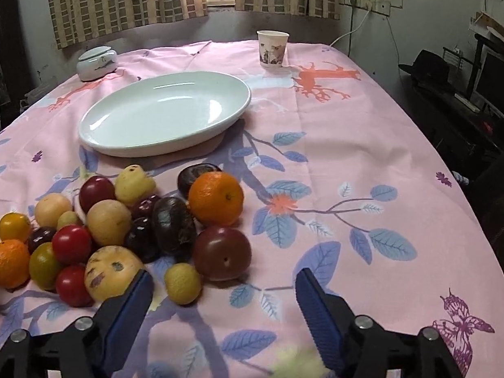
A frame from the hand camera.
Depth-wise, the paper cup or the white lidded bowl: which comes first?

paper cup

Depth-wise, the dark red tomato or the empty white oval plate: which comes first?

dark red tomato

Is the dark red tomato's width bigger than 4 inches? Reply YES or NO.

NO

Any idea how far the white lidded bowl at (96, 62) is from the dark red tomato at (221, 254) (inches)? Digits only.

28.4

